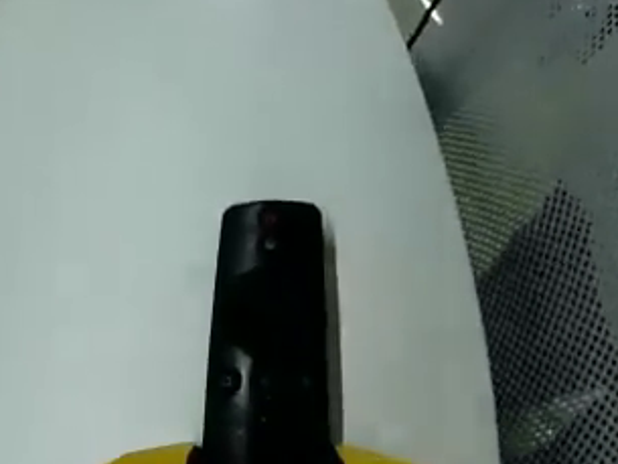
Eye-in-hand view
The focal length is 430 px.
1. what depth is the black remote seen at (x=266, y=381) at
approximately 0.109 m
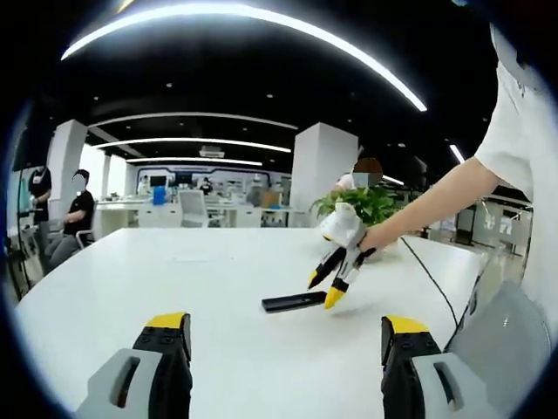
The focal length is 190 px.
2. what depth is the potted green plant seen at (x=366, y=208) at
approximately 0.663 m
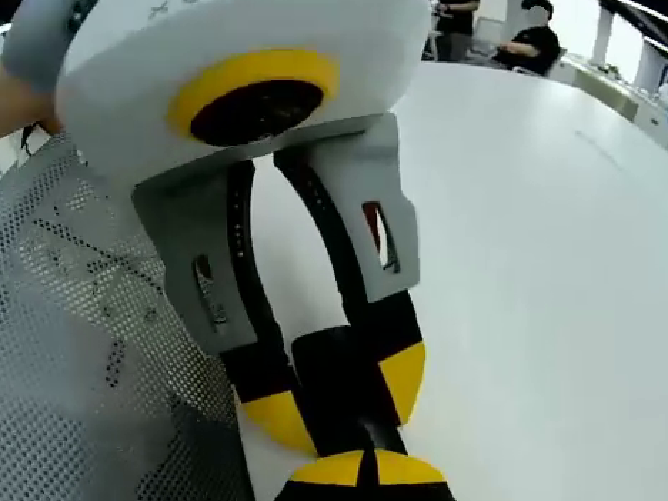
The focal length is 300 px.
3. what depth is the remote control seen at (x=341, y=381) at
approximately 0.126 m
